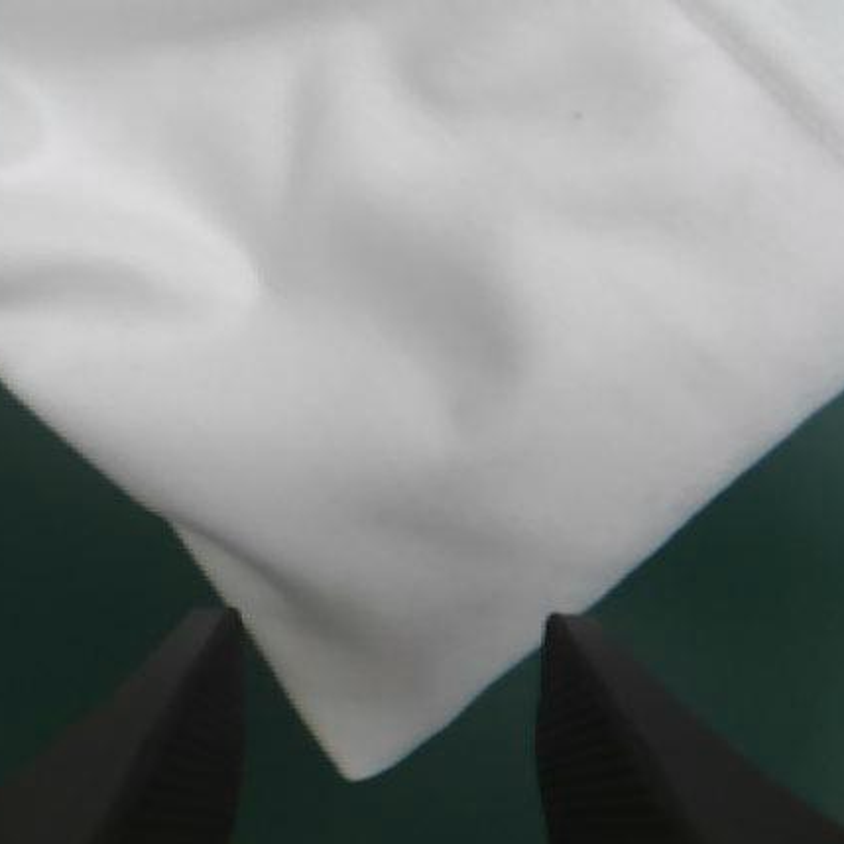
aim check on the T-shirt seen at (402,315), tolerance 0.016 m
(yes/no)
no
How much does the wrist need to advance for the fingertips to be even with the T-shirt seen at (402,315)?
0.046 m
